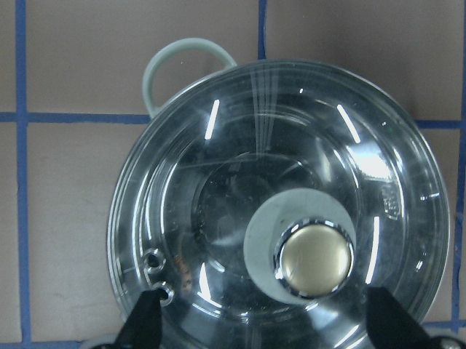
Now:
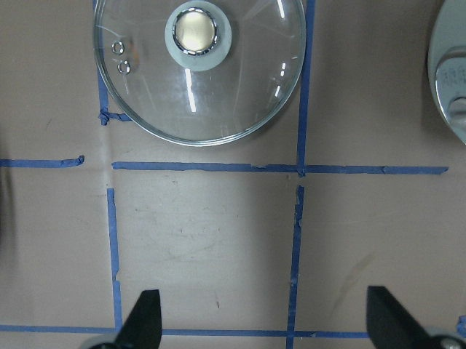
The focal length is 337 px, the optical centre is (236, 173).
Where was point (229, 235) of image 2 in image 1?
out of view
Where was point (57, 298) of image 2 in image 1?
out of view
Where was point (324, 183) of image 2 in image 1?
out of view
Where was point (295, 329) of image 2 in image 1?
out of view
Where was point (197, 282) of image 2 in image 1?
out of view
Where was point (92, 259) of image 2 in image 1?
out of view
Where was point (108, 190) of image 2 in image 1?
out of view
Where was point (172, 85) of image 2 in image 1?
out of view
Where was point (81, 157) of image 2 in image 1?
out of view
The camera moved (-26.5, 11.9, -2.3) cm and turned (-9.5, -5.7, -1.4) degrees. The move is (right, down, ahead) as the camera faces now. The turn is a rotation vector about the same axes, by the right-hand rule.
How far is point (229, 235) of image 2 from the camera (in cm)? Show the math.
In image 1: out of view, so can't triangulate
Depth: about 44.0 cm
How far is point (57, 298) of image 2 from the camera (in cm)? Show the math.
In image 1: out of view, so can't triangulate
Depth: about 46.0 cm
